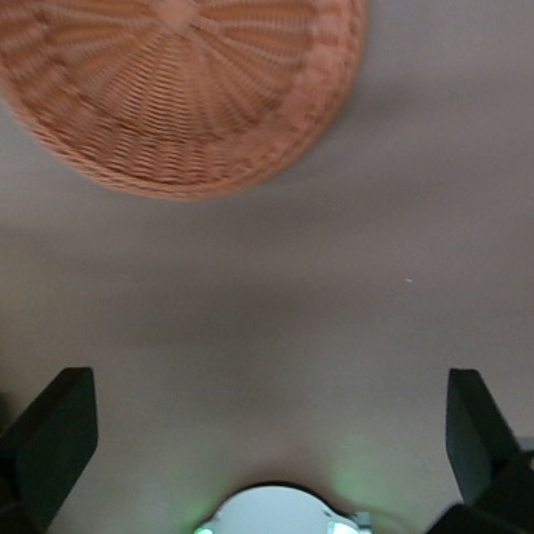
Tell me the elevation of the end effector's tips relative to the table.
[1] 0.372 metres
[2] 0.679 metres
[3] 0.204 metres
[1]
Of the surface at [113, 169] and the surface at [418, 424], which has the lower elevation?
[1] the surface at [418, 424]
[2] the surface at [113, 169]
[1]
